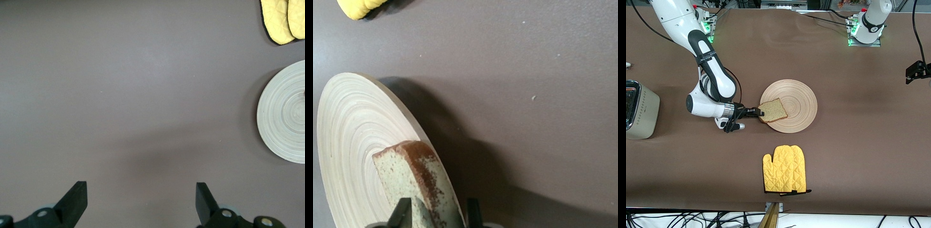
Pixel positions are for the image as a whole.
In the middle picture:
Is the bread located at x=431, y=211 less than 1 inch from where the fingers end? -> yes
